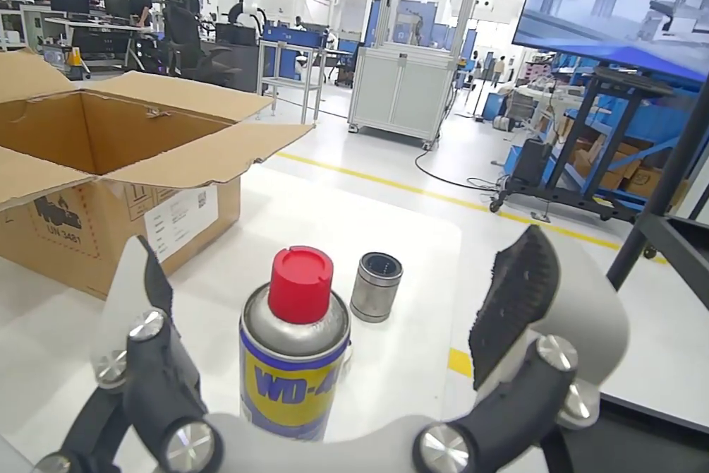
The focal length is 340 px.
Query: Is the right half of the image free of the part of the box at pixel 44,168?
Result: Yes.
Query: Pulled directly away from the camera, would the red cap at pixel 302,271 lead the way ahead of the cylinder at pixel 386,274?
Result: No.
